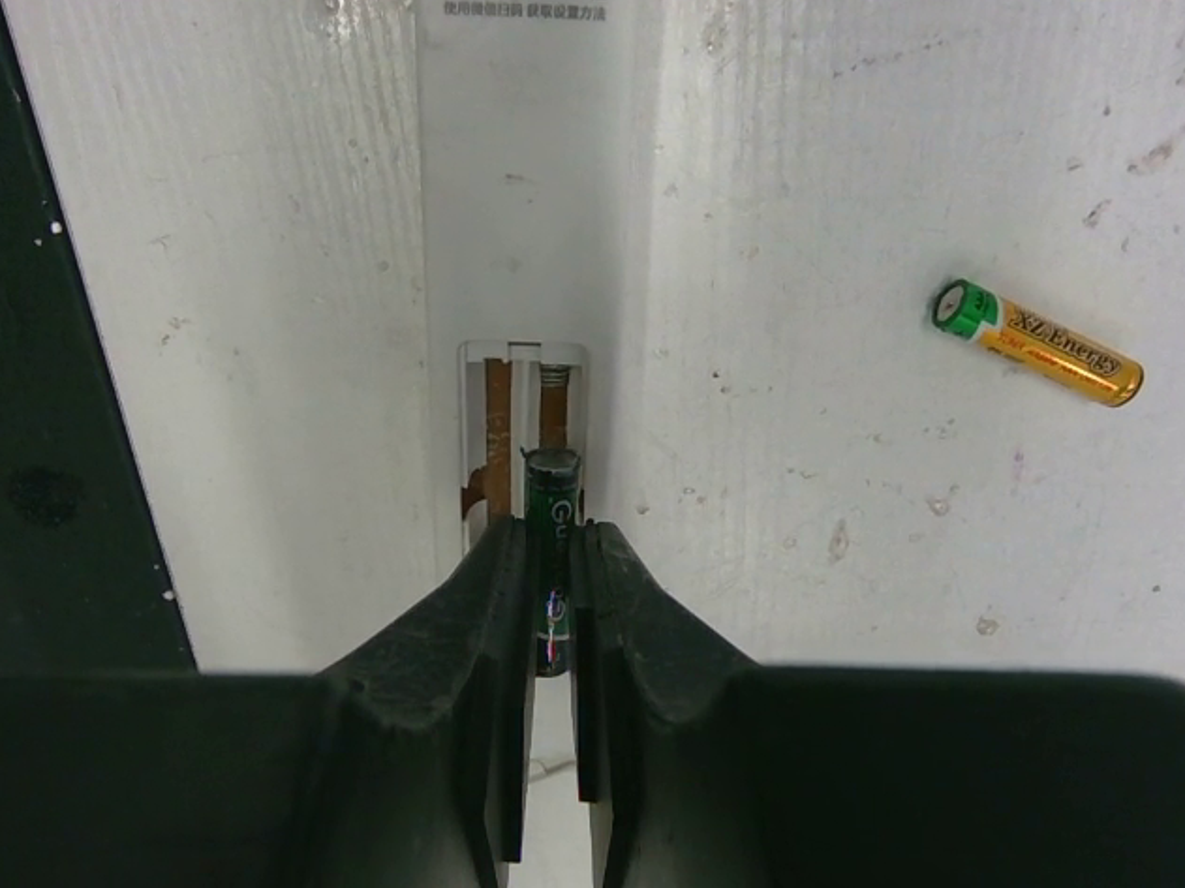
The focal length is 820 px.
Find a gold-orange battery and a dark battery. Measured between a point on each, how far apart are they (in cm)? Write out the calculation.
Gold-orange battery: pixel (981, 316), depth: about 15.4 cm
Dark battery: pixel (549, 464), depth: about 13.5 cm
Difference in the image plane: about 8.6 cm
Depth difference = 15.4 - 13.5 = 1.9 cm
Straight-line distance = sqrt(difference in the image plane^2 + depth difference^2) = sqrt(8.6^2 + 1.9^2) = 8.8 cm
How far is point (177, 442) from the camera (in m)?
0.179
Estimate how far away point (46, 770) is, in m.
0.031
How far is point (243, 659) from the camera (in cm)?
20.2
